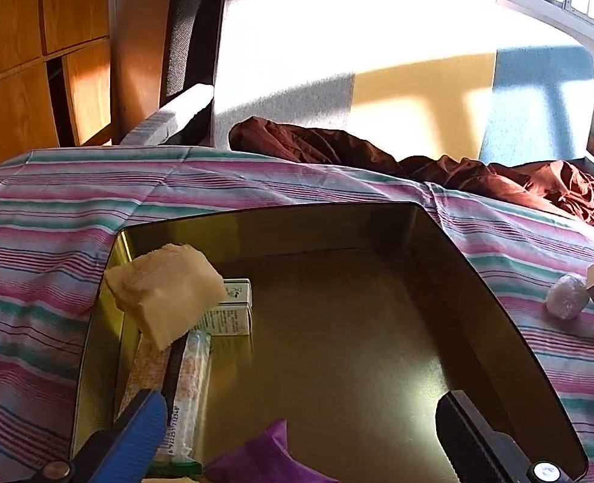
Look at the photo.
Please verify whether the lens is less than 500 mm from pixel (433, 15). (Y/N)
N.

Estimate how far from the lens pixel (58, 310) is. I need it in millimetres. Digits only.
283

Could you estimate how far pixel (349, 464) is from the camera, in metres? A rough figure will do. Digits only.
0.20

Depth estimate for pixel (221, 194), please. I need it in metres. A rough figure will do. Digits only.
0.45

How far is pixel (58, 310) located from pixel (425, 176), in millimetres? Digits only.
500

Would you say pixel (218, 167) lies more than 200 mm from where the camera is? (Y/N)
Y.

